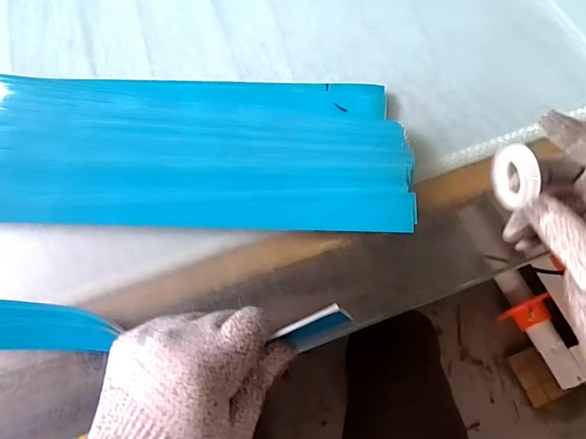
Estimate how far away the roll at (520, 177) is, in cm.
28.8
